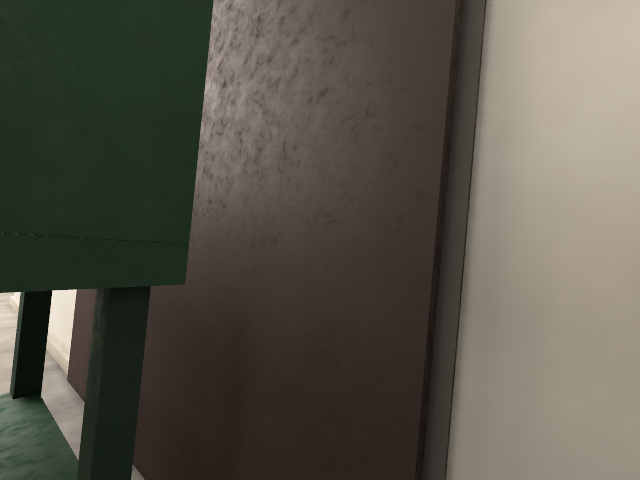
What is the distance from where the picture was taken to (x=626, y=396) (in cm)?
43.0

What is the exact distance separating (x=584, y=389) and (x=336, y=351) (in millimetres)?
420

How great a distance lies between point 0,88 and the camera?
39.3 centimetres

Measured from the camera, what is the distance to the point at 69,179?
1.488ft

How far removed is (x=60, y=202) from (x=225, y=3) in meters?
0.97

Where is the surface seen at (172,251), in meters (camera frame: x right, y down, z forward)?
(-0.281, 0.022, 0.581)

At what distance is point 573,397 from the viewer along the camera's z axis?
464 millimetres

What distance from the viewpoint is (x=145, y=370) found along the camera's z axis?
1.22 m

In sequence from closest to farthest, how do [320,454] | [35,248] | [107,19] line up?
1. [35,248]
2. [107,19]
3. [320,454]

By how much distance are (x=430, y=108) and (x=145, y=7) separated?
532 millimetres

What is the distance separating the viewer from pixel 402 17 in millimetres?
631

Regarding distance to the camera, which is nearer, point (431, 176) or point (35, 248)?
point (35, 248)

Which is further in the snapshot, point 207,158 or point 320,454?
point 207,158

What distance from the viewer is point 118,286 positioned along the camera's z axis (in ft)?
1.68

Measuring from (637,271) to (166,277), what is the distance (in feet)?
2.47

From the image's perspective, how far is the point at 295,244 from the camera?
770mm

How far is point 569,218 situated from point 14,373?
157.0 cm

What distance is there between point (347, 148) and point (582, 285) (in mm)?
493

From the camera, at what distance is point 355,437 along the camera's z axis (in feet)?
2.06

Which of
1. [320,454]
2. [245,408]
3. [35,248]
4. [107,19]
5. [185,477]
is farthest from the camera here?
[185,477]

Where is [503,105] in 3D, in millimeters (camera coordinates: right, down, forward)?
(331, -243, 550)

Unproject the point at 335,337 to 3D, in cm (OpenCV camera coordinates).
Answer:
(3.4, 21.6, 67.7)

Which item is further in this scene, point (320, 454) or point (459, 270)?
point (320, 454)
